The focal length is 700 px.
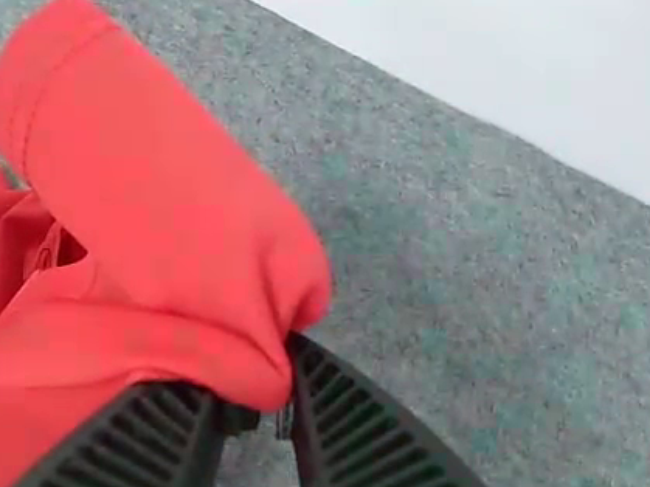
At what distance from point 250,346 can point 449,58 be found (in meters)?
0.294

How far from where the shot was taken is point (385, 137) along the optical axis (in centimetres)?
38.2

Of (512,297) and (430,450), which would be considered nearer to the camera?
(430,450)

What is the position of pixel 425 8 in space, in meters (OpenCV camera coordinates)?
(0.052, -0.122, 0.361)

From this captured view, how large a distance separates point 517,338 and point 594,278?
0.063 m

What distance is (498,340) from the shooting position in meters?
0.358

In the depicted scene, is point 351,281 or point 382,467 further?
point 351,281

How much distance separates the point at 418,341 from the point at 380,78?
0.497 feet

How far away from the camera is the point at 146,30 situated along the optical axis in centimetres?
36.6

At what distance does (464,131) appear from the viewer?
398mm

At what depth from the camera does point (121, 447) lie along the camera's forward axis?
9.7cm

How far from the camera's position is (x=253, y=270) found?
0.411ft

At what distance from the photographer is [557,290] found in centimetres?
37.8

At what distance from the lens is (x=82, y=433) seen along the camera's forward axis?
9.7 cm

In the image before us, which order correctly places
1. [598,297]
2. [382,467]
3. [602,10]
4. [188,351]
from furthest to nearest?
1. [598,297]
2. [602,10]
3. [188,351]
4. [382,467]

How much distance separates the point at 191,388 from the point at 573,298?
0.306 metres

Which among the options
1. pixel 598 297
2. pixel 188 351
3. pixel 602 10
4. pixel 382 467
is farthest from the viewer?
pixel 598 297

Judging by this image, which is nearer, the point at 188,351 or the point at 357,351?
the point at 188,351

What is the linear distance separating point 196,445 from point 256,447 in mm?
216

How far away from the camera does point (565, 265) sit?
385 mm

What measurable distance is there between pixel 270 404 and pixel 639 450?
0.986 ft

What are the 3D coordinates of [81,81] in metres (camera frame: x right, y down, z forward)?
(-0.045, -0.030, 0.129)

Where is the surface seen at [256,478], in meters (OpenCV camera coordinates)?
(-0.030, 0.102, 0.305)
